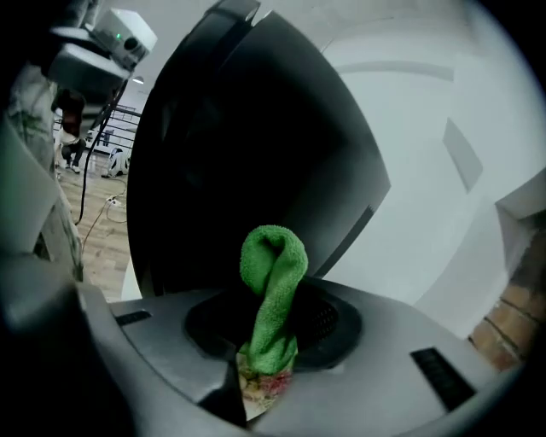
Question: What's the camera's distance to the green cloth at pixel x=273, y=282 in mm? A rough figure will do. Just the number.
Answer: 76

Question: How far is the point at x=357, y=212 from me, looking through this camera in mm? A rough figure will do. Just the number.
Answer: 226

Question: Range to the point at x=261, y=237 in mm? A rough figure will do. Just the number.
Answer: 83

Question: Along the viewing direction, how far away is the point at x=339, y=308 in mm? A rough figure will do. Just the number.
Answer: 49

